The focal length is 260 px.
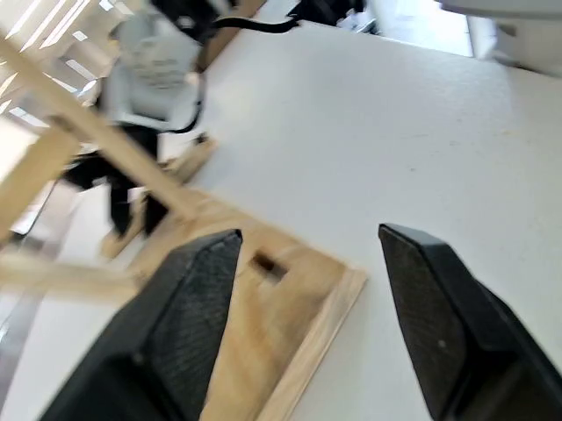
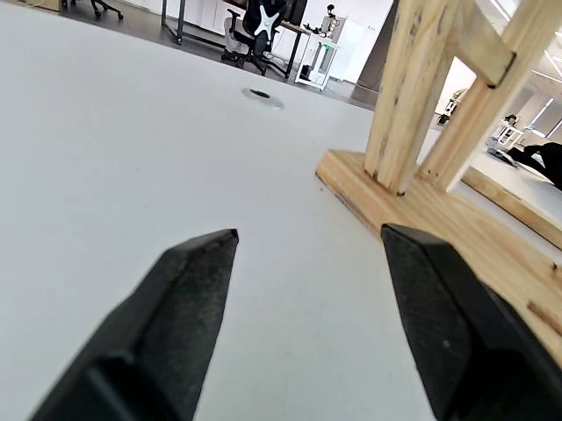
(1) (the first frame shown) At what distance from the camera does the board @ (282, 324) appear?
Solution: 17.7 centimetres
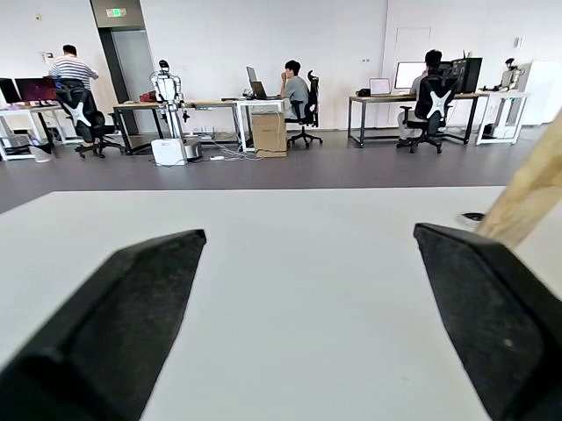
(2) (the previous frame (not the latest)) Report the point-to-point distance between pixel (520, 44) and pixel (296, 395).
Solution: 34.3 centimetres
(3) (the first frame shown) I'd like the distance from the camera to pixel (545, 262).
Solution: 12.7 centimetres
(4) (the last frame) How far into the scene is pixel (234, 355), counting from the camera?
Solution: 20.2 centimetres
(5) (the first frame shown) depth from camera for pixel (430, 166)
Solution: 18.7 centimetres
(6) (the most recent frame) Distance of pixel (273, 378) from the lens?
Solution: 18.6 centimetres
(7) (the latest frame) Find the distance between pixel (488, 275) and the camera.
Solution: 6.1 centimetres
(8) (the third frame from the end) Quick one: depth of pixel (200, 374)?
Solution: 6.7 centimetres
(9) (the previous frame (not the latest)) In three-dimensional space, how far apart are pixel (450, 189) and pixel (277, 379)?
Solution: 30.2 centimetres
